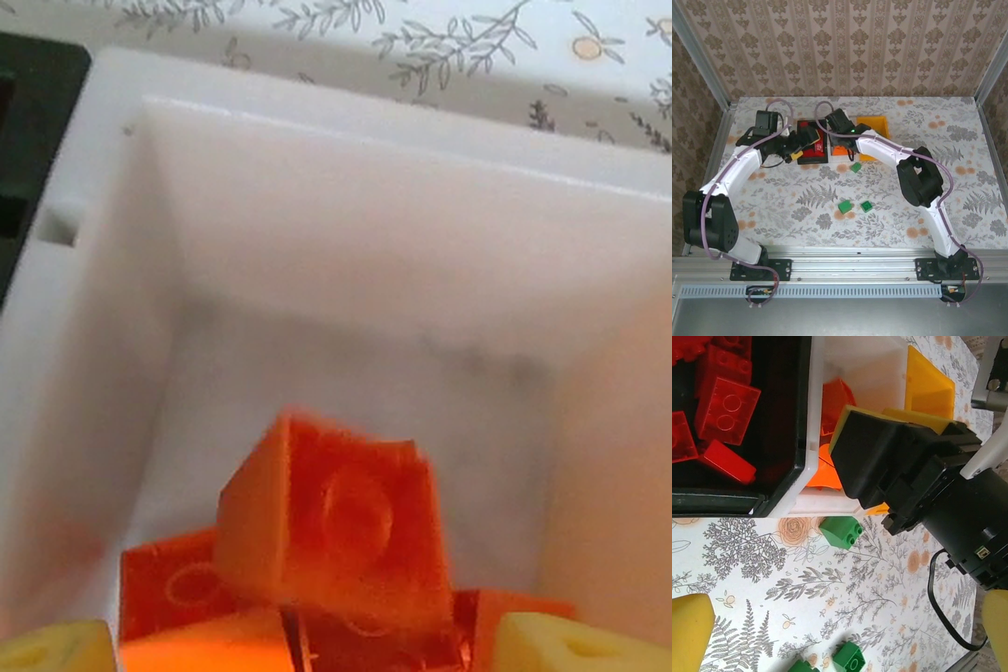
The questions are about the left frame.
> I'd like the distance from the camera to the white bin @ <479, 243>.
14.3cm.
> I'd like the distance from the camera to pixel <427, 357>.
19.1cm.
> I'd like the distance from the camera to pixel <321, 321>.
19.0cm.
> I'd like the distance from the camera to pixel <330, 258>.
15.9cm.
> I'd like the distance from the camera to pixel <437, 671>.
14.3cm.
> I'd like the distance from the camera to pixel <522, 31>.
23.2cm.
